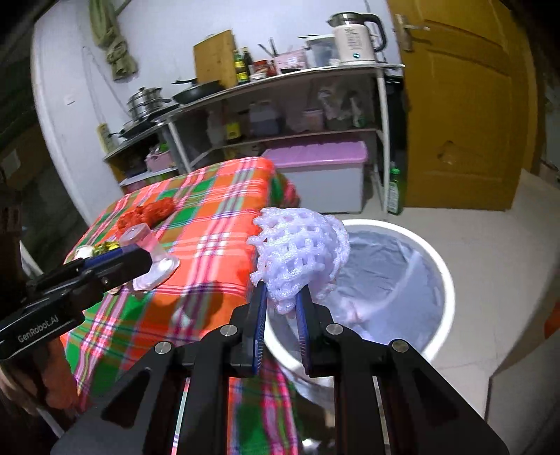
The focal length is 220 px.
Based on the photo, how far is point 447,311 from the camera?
6.57 inches

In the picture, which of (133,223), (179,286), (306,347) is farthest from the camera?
(133,223)

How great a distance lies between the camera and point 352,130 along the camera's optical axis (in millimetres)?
966

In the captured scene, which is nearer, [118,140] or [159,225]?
[159,225]

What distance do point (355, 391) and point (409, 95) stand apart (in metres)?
1.017

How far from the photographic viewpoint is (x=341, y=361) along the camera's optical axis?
6.2cm

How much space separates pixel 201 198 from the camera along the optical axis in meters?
0.399

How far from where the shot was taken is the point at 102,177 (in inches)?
44.05

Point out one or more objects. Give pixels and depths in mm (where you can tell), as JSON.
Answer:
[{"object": "foam net", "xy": [301, 252]}, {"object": "lined bin", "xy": [434, 266], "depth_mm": 221}]

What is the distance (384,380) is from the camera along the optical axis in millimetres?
60

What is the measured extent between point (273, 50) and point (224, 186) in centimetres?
85.0

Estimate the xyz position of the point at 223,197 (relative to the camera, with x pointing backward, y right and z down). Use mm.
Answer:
(-377, -100, -69)

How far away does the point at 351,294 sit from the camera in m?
0.398

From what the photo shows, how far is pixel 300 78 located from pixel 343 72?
0.574ft

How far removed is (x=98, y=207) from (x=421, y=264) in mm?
1757

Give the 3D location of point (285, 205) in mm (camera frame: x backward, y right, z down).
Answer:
(-470, 14, -64)

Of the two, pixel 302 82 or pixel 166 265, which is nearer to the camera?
pixel 166 265

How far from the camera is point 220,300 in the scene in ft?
0.674
